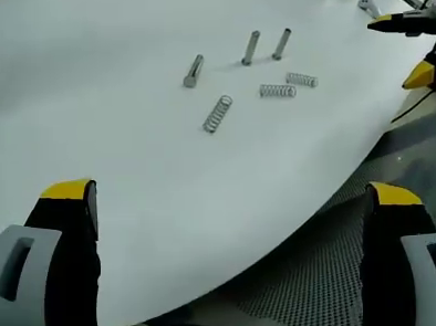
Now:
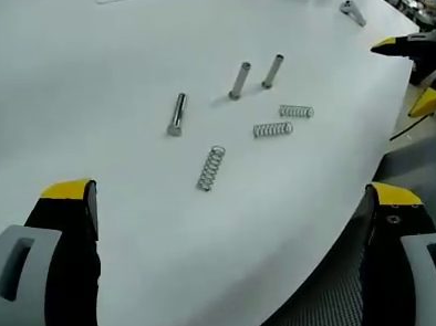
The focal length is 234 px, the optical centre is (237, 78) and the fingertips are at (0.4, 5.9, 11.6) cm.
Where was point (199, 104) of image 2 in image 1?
[213, 67]
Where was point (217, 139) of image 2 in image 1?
[226, 92]
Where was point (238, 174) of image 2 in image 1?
[242, 125]
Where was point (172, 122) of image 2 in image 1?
[188, 75]
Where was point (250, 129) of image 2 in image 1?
[257, 88]
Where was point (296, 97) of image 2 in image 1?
[302, 69]
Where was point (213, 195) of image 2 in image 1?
[217, 138]
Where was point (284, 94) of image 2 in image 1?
[292, 65]
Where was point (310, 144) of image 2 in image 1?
[313, 107]
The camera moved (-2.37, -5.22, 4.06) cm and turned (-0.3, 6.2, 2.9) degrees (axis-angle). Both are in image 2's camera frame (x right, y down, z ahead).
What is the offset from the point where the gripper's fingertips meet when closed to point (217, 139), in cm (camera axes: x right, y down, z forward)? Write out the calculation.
Match in image 1: (226, 92)
Lens distortion: small
With the camera's turn undone = (226, 92) rotated by (0.3, -6.2, -2.9) degrees = (201, 92)
Parallax in y = 92 - 139 = -47 px
Pixels from centre = 92 - 78 = 14 px
Depth = (focal length × move down - pixels from centre × move ahead) / parallax = (234 × (-5.22) - 14 × 4.06) / (-47) = (-1221.48 - 56.84) / (-47) = -1278.32 / (-47) = 27.2 cm
Right of the camera ≈ -2.4 cm
Down from the camera ≈ 7.3 cm
From the fingertips = (right, down, depth) - fingertips = (-2.4, 7.3, 27.2) - (0.4, 5.9, 11.6) = (-2.8, 1.4, 15.6) cm
If I closed now, would that point be between the fingertips? no
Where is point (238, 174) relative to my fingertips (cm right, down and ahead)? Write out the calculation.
Match in image 1: (242, 125)
Lens distortion: too large to triangulate
Depth by eye ≈ 24.5 cm
Right of the camera ≈ 0.1 cm
Down from the camera ≈ 10.6 cm
From the fingertips = (right, down, depth) - fingertips = (0.1, 10.6, 24.5) - (0.4, 5.9, 11.6) = (-0.3, 4.7, 12.9) cm
If I closed now, would that point be between the fingertips? no
